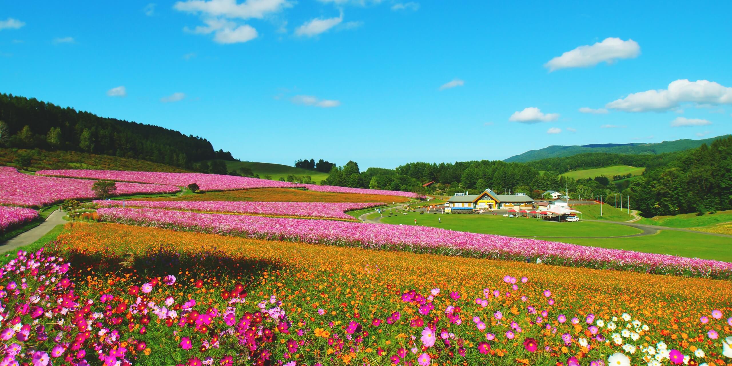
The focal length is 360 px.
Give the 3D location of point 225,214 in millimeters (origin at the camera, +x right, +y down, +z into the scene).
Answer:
(-12866, 2892, 32812)

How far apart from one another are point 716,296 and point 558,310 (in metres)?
10.4

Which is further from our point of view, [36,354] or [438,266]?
[438,266]

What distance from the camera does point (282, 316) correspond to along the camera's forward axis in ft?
15.1

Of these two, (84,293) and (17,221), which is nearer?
(84,293)

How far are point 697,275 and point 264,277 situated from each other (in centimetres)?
2304

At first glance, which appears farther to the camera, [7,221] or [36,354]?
[7,221]

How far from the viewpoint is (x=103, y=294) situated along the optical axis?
255 inches

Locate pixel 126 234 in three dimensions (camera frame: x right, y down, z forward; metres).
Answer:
(-12.82, 2.73, 19.17)

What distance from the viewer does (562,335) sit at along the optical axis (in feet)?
15.8

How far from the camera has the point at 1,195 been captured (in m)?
34.0

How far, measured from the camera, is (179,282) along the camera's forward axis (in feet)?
29.5

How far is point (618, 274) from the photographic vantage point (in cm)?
1762

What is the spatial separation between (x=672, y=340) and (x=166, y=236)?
20.7 m

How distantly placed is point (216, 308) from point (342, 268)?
22.2ft

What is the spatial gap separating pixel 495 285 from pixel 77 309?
935 cm

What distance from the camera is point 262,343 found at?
438cm

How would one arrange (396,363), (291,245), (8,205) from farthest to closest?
(8,205) → (291,245) → (396,363)

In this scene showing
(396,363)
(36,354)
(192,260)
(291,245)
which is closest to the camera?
(36,354)

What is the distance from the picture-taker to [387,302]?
7.23 meters

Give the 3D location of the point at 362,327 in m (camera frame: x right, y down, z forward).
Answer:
(-0.05, 2.38, 5.88)

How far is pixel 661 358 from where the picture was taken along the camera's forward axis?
3.84m

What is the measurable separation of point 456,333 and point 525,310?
102 inches
